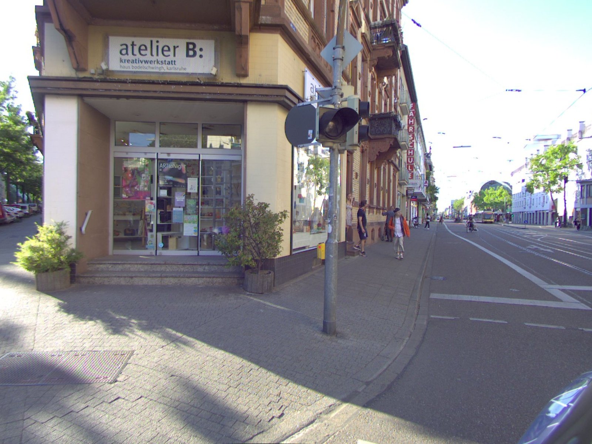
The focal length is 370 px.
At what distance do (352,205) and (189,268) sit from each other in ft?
23.2

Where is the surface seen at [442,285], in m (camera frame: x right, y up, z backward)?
(3.36, -1.40, -8.77)

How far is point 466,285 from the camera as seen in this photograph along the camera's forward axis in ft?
28.1

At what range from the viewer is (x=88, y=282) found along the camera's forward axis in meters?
6.13

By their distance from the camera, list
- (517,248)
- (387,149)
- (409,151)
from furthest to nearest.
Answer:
(409,151), (517,248), (387,149)

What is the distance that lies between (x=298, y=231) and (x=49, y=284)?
458 cm

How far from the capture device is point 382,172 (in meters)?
20.1

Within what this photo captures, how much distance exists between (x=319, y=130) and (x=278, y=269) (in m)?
3.06

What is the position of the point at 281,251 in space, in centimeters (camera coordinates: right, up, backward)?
(-28, -53, -683)

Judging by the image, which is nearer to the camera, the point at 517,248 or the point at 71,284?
the point at 71,284

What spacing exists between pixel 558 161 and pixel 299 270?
3029 inches

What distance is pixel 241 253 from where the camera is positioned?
19.0 feet

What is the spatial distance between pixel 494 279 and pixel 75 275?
367 inches

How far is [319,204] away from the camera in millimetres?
11238

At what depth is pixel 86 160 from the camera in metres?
6.38

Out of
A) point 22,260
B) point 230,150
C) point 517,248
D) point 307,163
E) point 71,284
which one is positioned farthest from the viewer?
point 517,248

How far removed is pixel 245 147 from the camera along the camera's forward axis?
21.3 ft

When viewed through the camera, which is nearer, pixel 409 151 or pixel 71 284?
pixel 71 284

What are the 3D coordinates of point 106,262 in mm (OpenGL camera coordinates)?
(-3493, -711, -6510)

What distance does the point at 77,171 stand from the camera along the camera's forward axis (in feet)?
20.0

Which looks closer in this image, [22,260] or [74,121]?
[22,260]

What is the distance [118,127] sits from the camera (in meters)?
9.10

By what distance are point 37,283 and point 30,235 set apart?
784mm
